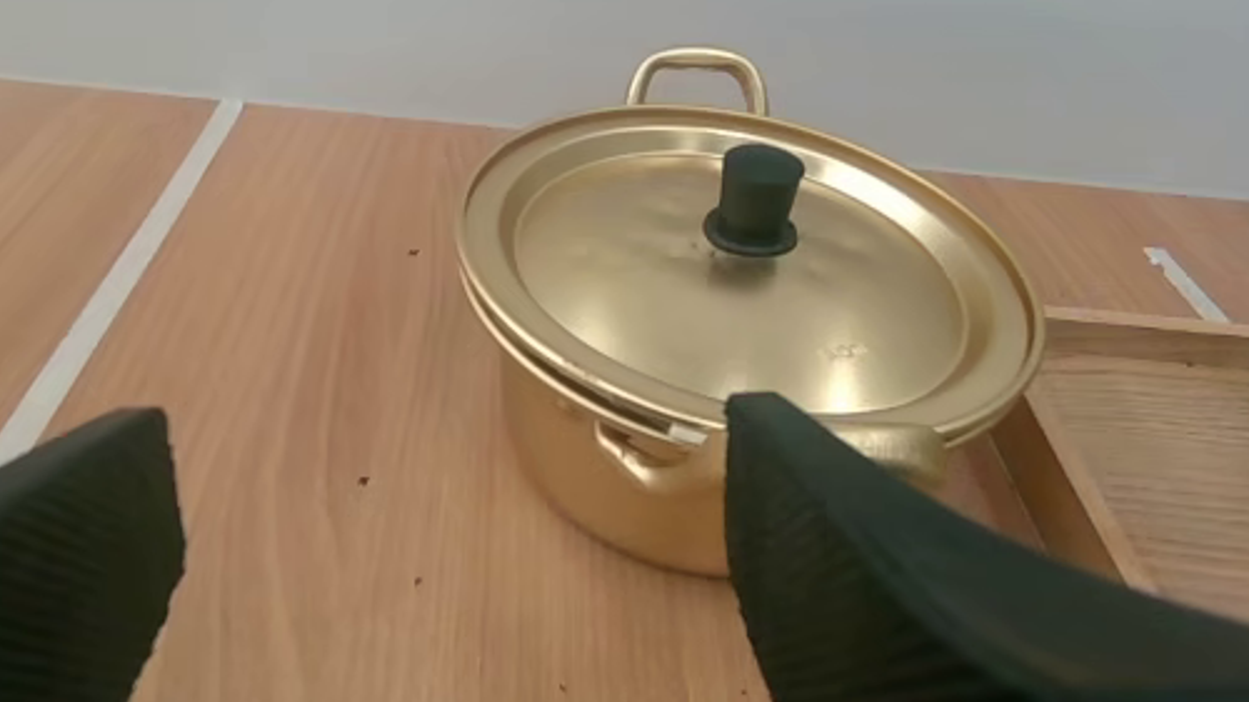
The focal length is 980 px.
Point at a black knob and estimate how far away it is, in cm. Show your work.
Location: (753, 203)
Opposite edges: (748, 258), (757, 144)
Apparent size = √((757 − 748)² + (258 − 144)²) = 114 px
Physical size ≈ 3.3 cm
Distance from the camera = focal length × physical size / apparent size = 980 × 3.3 / 114 = 28.4 cm
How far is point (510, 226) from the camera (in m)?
0.283
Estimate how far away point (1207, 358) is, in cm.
36.7
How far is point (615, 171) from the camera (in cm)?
32.4
